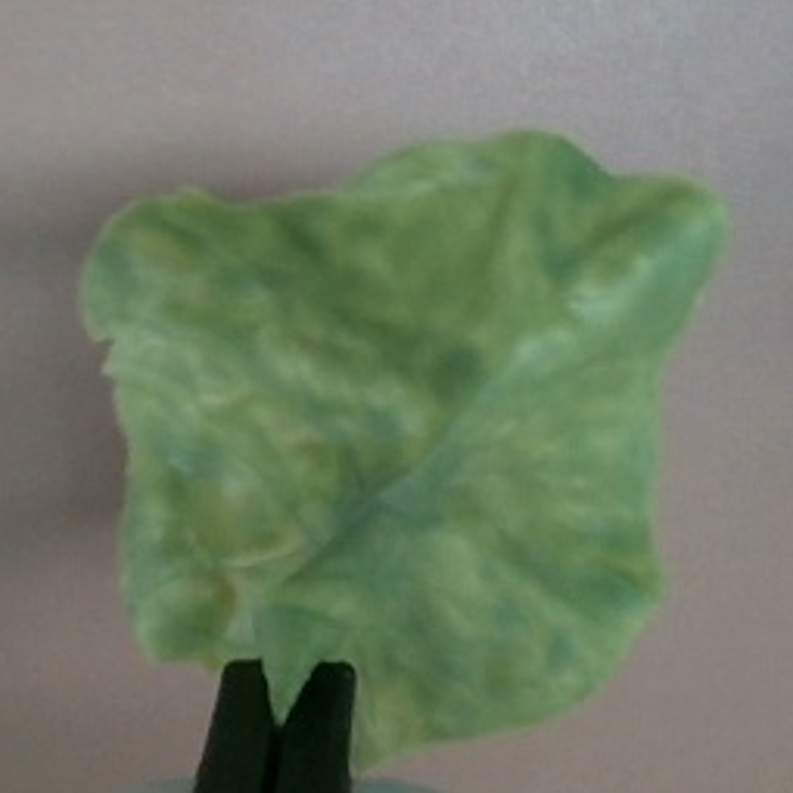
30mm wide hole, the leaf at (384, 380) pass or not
no
